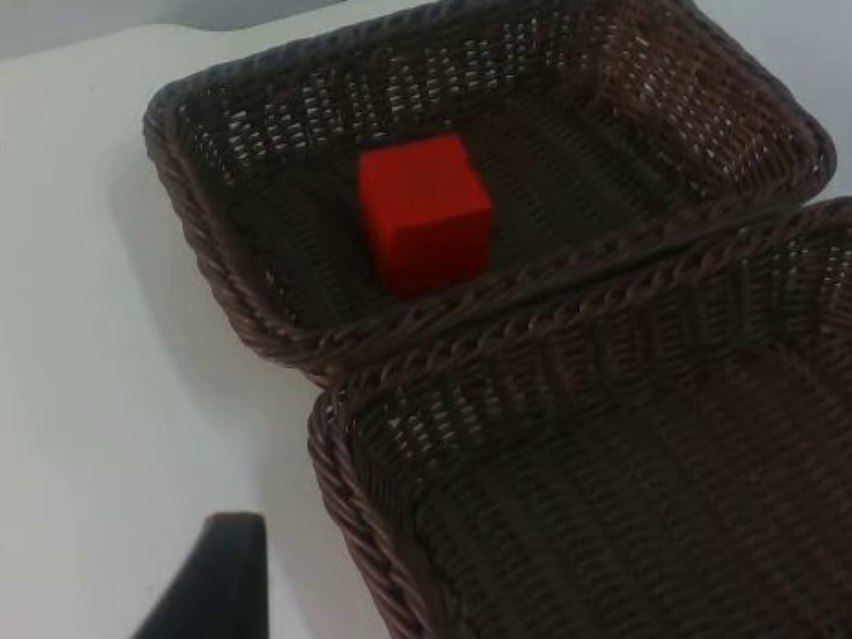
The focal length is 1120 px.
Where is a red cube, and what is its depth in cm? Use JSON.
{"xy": [426, 201], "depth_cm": 50.9}
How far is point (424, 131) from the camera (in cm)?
61.4
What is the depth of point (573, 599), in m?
0.447
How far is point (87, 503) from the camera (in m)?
0.496
